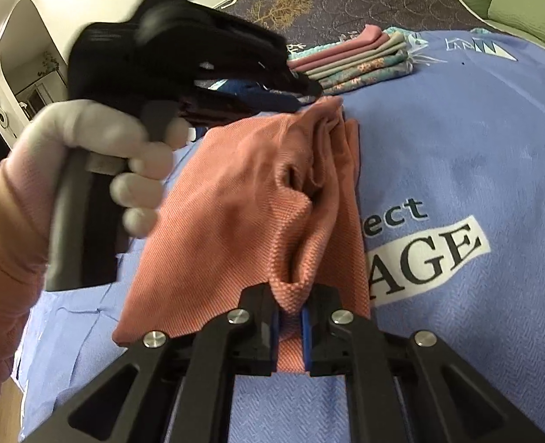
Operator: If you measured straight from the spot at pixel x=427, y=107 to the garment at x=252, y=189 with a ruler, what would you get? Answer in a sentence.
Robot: That's roughly 0.19 m.
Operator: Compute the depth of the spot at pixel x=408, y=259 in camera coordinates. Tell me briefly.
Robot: Close to 0.13 m.
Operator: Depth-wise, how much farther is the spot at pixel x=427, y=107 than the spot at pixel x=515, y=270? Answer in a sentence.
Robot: Depth difference is 0.13 m.
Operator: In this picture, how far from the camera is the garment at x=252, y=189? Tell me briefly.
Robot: Depth: 0.21 m.
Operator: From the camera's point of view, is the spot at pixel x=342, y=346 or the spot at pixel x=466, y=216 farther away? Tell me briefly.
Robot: Looks like the spot at pixel x=466, y=216.
